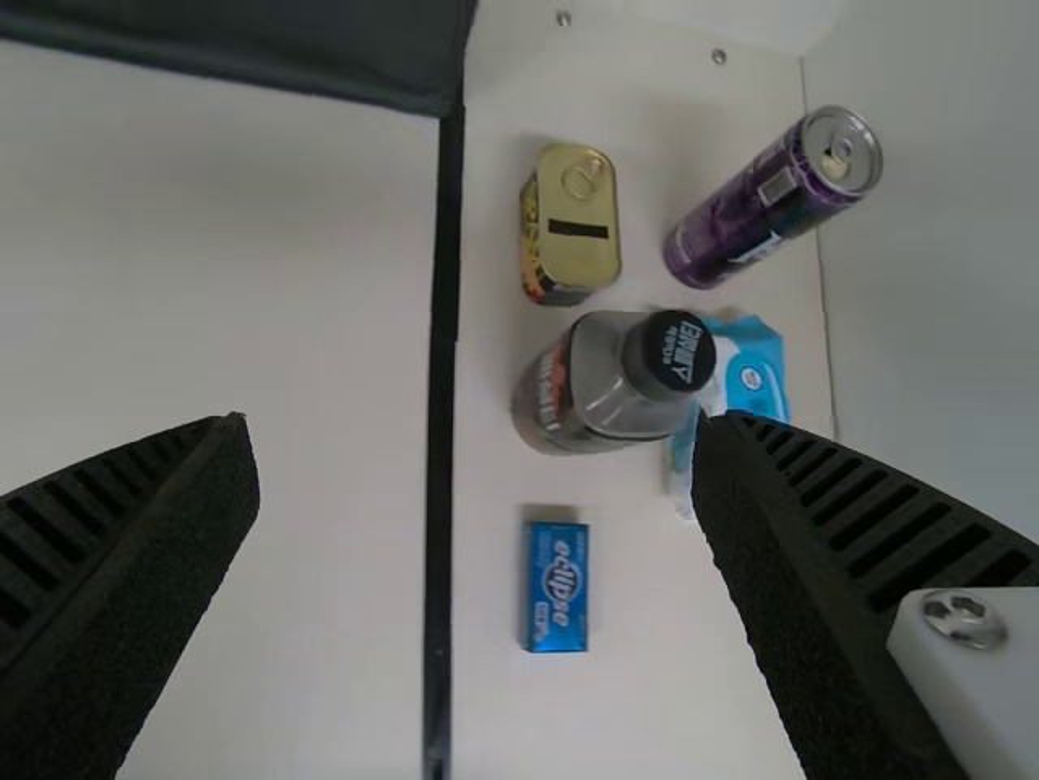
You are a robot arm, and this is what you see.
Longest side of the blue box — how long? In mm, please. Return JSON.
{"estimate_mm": 75}

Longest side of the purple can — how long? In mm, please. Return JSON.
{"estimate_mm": 160}

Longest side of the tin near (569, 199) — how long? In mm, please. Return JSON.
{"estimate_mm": 109}

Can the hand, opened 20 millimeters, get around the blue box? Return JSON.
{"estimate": false}

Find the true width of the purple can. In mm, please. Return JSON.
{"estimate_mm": 52}

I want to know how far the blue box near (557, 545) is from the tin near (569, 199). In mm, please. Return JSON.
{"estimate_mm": 227}

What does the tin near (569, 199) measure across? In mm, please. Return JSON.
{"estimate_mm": 64}

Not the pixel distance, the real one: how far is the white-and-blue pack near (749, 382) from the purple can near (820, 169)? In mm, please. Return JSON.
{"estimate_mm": 141}

